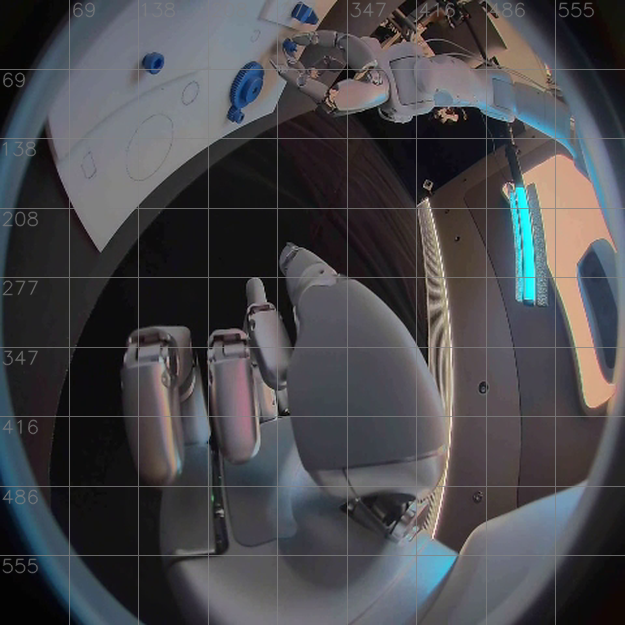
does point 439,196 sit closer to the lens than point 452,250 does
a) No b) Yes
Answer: a
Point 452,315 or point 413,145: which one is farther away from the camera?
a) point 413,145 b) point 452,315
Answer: a
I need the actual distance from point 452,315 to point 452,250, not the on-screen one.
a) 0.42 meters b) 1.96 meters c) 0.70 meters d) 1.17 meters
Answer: c
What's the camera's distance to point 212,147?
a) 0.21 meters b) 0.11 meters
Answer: a
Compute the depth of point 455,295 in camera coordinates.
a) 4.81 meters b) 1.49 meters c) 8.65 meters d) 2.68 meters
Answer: b
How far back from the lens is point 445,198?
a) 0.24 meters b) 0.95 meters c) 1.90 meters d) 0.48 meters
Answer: c
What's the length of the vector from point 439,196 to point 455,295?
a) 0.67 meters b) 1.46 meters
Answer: b
